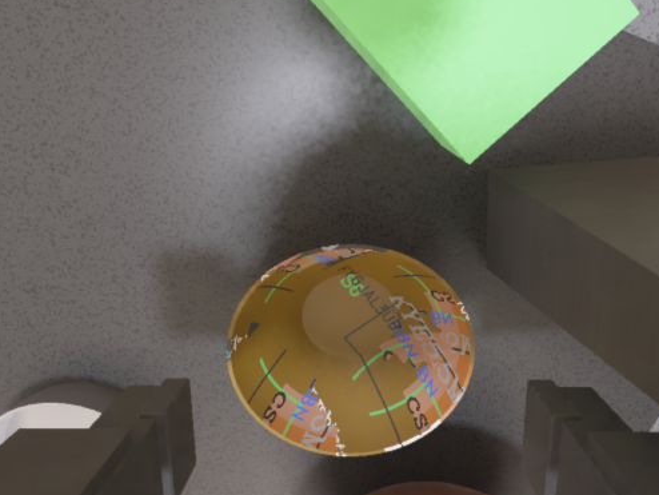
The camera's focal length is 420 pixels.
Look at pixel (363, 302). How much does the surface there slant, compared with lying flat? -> 0°.
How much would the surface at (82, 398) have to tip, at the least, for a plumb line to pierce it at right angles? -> 80°.
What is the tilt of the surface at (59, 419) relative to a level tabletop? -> 0°.
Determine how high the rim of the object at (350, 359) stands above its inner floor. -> 26 millimetres.
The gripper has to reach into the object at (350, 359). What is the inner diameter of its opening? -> 78 millimetres.
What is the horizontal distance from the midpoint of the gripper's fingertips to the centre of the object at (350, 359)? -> 2 millimetres.
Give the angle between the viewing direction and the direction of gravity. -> 22°.
